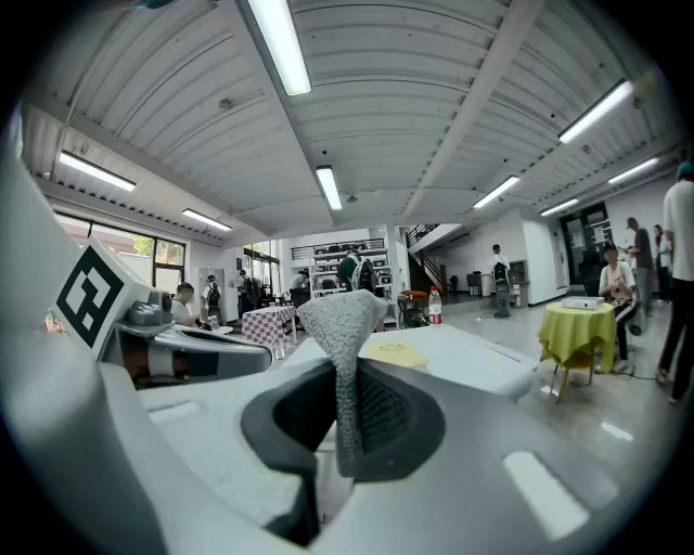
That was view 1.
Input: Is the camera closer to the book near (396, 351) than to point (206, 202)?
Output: yes
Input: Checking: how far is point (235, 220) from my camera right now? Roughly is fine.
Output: 3.5 m
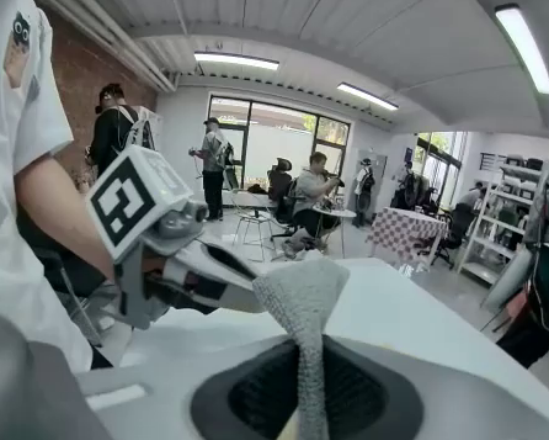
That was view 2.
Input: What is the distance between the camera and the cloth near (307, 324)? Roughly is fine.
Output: 0.1 m
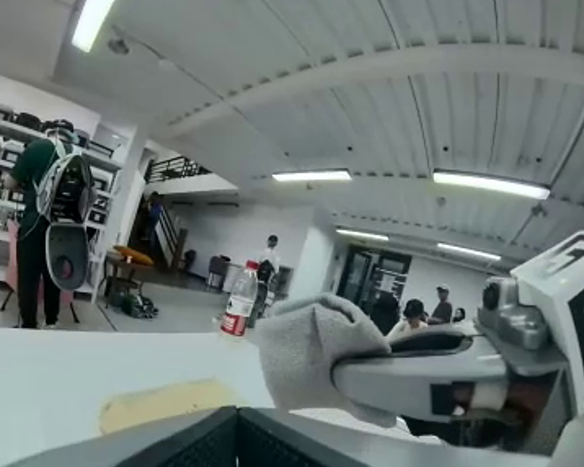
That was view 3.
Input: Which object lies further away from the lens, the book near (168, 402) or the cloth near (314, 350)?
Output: the book
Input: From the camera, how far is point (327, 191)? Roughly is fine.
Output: 5.1 m
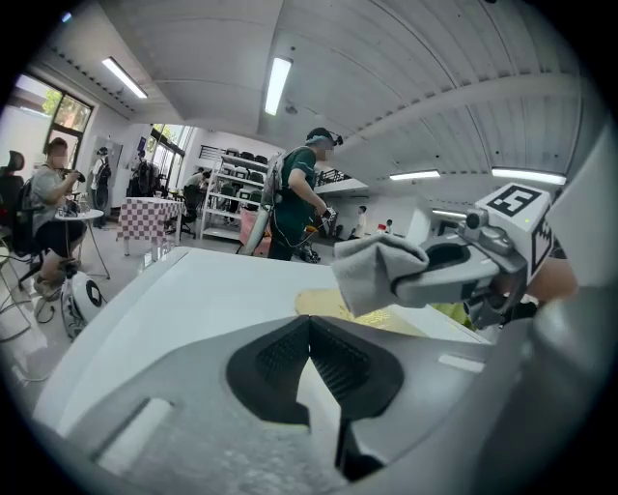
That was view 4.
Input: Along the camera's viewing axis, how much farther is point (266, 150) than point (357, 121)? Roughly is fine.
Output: 2.5 m
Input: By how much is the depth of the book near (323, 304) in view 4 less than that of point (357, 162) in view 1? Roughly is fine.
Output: 2.0 m
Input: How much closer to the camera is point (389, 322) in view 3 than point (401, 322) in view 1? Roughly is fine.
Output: 1.1 m
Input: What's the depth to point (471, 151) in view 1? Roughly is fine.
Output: 1.8 m
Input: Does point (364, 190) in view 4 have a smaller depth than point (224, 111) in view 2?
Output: no
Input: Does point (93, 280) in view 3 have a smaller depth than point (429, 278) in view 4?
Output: no
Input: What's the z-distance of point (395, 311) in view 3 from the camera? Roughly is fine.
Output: 2.8 m
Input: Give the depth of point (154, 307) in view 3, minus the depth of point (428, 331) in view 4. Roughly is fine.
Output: 2.7 m
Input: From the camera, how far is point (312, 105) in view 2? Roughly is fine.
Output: 4.1 m
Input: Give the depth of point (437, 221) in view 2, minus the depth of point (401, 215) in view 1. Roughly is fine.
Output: -2.5 m
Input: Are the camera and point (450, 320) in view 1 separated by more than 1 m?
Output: yes
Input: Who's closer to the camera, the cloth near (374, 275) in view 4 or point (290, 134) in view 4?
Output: the cloth near (374, 275) in view 4
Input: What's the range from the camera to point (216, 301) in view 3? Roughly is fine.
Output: 4.8 m
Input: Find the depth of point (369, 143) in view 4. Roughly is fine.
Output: 2.7 m
